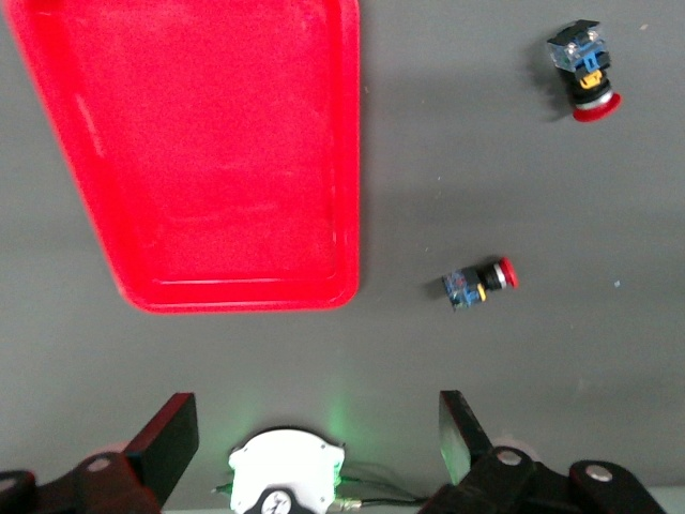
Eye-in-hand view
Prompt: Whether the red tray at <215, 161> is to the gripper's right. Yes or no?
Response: No.

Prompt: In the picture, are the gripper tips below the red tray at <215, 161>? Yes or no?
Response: Yes.

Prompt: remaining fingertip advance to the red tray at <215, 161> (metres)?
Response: The along-axis distance from the fingertips to the red tray at <215, 161> works out to 0.254 metres.

